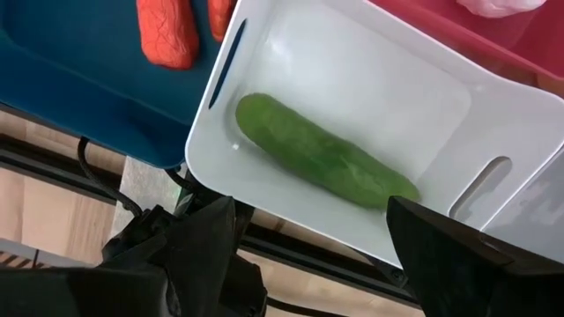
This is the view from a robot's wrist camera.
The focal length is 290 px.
To push the blue bin at [81, 79] off the nearer of the photo's left and right edges, which side of it do I poke, right or left? right
For someone being photographed and looking back at this camera, is the blue bin at [81, 79] on their left or right? right
